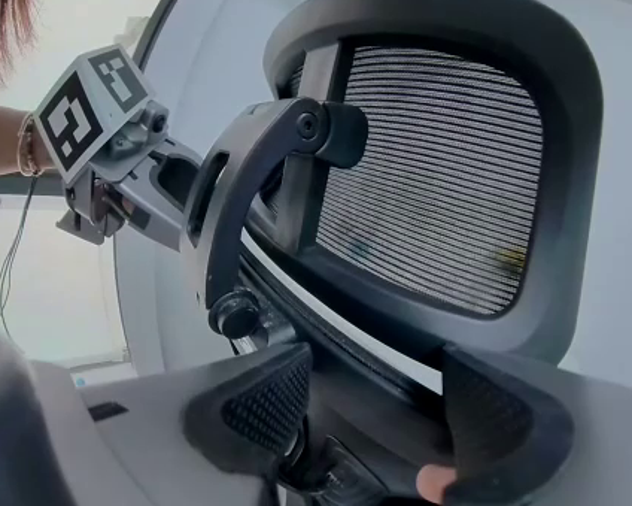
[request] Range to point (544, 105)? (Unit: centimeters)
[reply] 5.2 centimeters or so.
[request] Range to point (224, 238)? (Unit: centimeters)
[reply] 11.1 centimeters or so.
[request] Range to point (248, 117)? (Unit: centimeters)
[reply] 11.6 centimeters or so.
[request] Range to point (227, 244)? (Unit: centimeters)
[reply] 11.2 centimeters or so.
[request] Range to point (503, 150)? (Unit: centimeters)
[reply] 7.3 centimeters or so.
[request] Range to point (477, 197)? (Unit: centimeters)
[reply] 8.3 centimeters or so.
